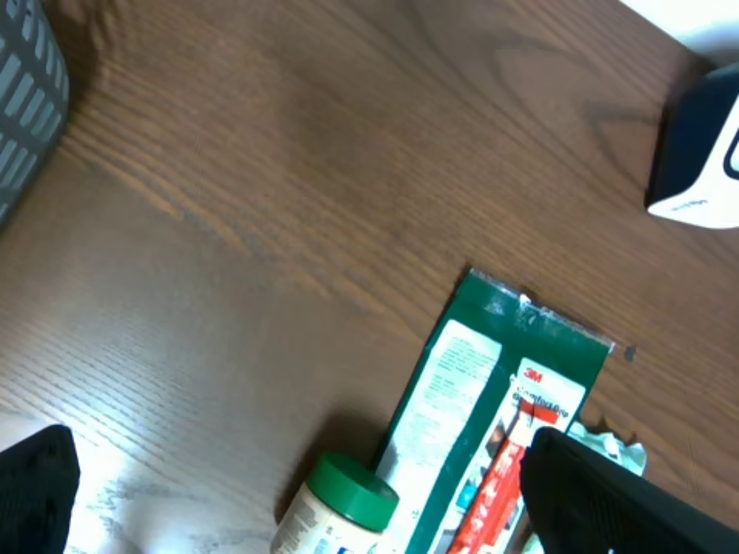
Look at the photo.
- What distance along the pointing axis separates the jaws from the jar near (339, 516)?
- 16.2 cm
- How far must the end effector move forward until its tips are level with the round green plastic lid near (345, 485)?
- 17.3 cm
- left shift needed to align gripper with the jar near (339, 516)?
- No
- Which direction and how far sideways to align the fingertips with the round green plastic lid near (345, 485)?
- 3.5 cm to the right
- Determine the vertical component, in the gripper camera image, of the jar near (339, 516)'s offset from the gripper's pointing line.
- 22.2 cm down
